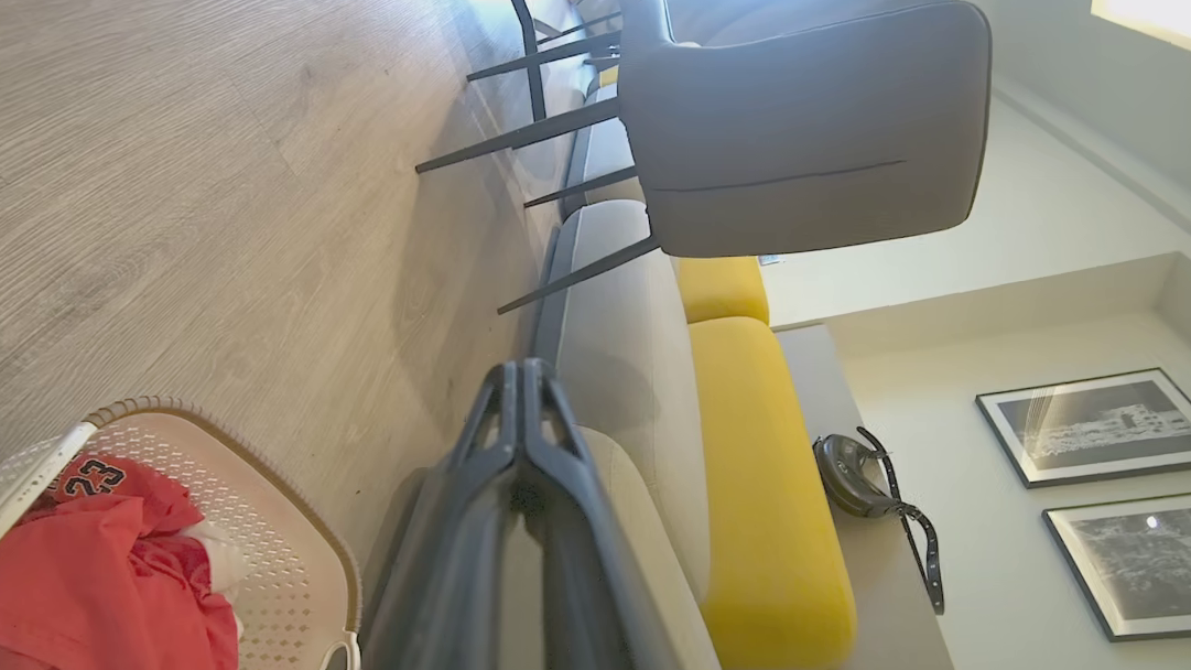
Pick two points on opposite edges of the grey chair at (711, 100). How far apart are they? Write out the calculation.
Physical size ≈ 82.6 cm
Endpoints: (469, 146), (990, 48)
Size in pixels = √((990 - 469)² + (146 - 48)²) = 530 px
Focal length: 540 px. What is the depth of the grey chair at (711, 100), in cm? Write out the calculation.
Distance = focal length × physical size / size in pixels = 540 × 82.6 / 530 = 84.2 cm
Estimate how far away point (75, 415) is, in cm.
42.6
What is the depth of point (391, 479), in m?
0.786
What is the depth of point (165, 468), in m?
0.416
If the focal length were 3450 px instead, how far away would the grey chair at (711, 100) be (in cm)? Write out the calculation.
Distance = focal length × physical size / size in pixels = 3450 × 82.6 / 530 = 537.7 cm
